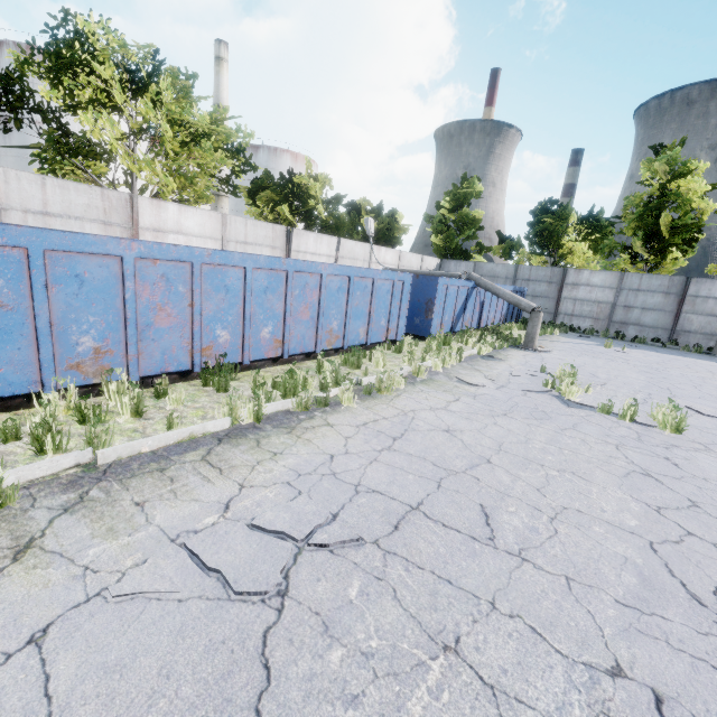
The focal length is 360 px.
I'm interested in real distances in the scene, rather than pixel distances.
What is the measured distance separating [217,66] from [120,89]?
1454 inches

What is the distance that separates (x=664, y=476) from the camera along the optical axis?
15.6 feet

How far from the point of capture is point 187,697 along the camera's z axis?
184 centimetres

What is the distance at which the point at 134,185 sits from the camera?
1487cm

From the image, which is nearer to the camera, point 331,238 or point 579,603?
point 579,603

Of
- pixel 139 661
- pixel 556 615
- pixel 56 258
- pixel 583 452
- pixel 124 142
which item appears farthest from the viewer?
pixel 124 142

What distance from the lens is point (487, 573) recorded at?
2850 millimetres

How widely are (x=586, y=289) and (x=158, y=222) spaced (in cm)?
2267

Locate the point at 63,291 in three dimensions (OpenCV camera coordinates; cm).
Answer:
(-380, -86, 461)

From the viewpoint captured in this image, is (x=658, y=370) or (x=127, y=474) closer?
(x=127, y=474)

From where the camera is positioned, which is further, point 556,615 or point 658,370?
point 658,370

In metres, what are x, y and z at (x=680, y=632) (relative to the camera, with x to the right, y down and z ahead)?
(2.26, 1.92, 2.51)

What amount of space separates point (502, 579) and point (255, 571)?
1.88 m

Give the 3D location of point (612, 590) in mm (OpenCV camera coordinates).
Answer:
(1987, 1820, 2807)

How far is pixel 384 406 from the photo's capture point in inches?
244

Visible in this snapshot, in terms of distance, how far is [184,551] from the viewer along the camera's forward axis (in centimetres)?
266

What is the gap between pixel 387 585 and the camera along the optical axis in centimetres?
264

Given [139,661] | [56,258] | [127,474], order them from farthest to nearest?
[56,258] → [127,474] → [139,661]

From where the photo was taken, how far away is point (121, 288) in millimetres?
5109

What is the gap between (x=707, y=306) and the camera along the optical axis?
726 inches

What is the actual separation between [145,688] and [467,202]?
30.6 meters

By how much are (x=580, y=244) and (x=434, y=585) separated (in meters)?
29.0

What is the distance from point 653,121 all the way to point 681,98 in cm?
541
